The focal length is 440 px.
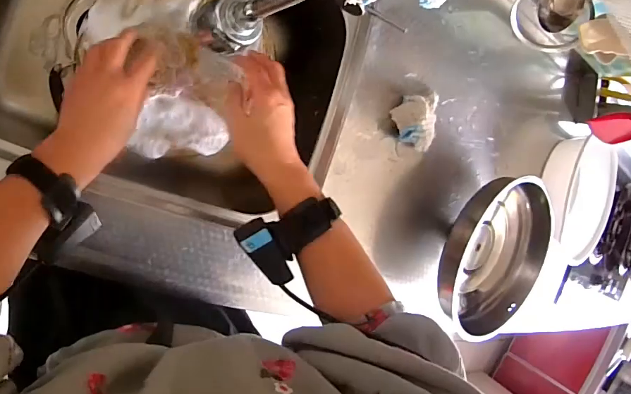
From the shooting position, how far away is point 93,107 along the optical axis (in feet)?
1.081

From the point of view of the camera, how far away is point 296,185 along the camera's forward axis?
402mm

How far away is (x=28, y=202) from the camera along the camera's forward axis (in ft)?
0.928

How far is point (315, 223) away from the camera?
16.16 inches

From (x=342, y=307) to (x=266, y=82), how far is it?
229 millimetres

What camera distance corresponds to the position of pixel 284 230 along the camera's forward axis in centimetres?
41.8

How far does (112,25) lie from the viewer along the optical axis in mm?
420

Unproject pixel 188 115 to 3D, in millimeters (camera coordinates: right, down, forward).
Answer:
(-146, -94, 479)

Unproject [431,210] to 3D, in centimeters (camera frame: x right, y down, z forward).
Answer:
(18.2, 2.5, 65.9)

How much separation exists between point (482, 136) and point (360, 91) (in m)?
0.266

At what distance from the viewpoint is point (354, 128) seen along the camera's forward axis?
563 mm

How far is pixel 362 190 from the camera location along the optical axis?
592 mm

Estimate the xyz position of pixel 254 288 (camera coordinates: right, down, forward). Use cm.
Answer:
(-7.3, 11.6, 53.8)

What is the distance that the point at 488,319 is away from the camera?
2.180 feet
